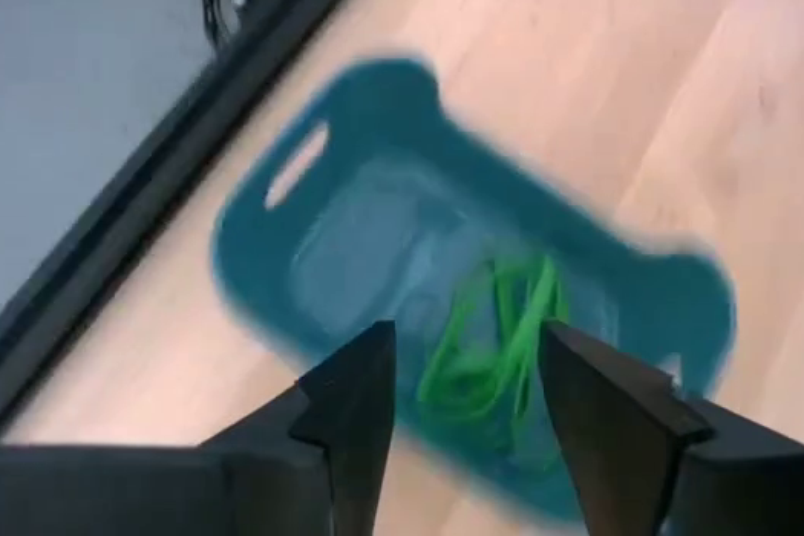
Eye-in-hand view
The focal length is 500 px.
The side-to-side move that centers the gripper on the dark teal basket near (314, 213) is fifty-four millimetres to the left.
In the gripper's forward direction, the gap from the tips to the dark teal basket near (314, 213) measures ninety-two millimetres.
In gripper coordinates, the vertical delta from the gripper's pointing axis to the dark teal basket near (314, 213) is eight millimetres up.
